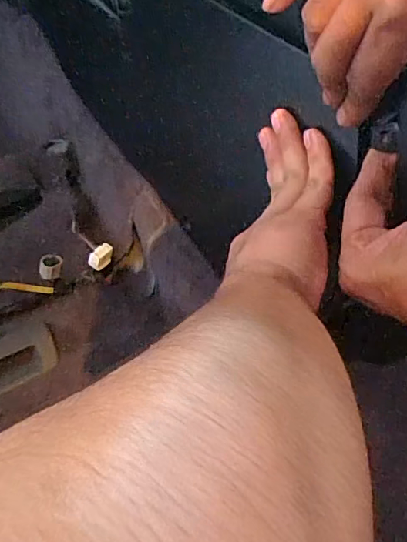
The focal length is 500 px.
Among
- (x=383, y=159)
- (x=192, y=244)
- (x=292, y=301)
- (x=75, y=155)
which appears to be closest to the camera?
(x=292, y=301)

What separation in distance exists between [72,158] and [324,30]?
1.832ft

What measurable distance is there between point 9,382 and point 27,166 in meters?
0.346

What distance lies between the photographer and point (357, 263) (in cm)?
25.6

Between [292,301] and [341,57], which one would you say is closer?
[292,301]

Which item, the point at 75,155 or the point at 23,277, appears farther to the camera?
the point at 75,155

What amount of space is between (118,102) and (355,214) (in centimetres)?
43.8

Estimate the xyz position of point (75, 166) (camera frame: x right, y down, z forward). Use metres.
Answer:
(-0.185, -0.151, 0.733)

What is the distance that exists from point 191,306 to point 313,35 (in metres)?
0.359

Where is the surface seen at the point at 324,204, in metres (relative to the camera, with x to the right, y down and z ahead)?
(0.070, -0.039, 0.298)

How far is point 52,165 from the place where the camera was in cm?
74.9

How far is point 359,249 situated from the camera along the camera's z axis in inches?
10.16

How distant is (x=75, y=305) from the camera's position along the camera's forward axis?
1.977 feet

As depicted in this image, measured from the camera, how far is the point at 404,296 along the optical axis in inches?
9.19

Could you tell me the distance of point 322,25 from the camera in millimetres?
238

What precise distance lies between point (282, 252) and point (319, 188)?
61mm

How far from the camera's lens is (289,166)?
32.6cm

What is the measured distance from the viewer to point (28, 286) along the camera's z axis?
0.601 meters

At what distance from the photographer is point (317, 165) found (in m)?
0.306

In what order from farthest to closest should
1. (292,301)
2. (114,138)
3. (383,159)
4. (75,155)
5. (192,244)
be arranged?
(75,155), (114,138), (192,244), (383,159), (292,301)

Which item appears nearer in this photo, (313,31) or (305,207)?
(313,31)

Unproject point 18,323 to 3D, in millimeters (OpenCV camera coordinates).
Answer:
(-217, 62, 587)

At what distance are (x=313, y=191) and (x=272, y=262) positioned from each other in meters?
0.067
